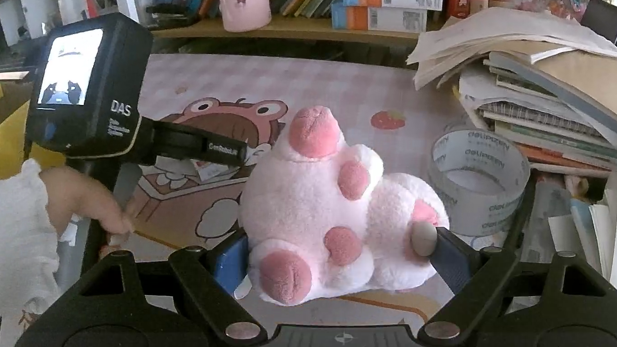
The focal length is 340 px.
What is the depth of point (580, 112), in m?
0.249
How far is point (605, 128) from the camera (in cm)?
23.7
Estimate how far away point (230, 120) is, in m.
0.384
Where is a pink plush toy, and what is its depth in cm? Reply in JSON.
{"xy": [318, 208], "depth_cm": 12.1}
